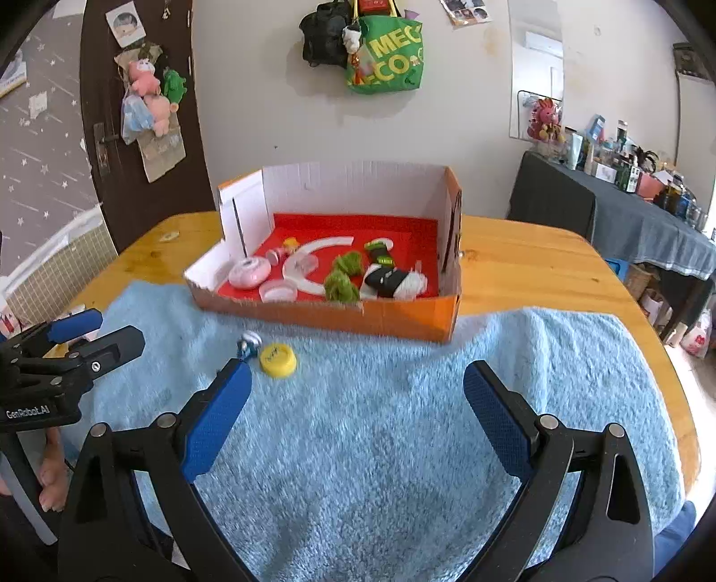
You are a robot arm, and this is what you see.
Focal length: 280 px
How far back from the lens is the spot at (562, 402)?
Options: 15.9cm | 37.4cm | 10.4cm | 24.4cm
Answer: 15.9cm
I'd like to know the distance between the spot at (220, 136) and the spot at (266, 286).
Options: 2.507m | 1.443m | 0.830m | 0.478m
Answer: 1.443m
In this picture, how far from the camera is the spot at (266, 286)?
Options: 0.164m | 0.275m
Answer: 0.275m
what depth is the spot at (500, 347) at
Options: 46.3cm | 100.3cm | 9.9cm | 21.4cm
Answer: 21.4cm
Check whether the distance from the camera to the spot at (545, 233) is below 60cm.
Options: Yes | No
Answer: Yes
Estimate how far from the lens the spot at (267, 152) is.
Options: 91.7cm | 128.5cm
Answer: 128.5cm
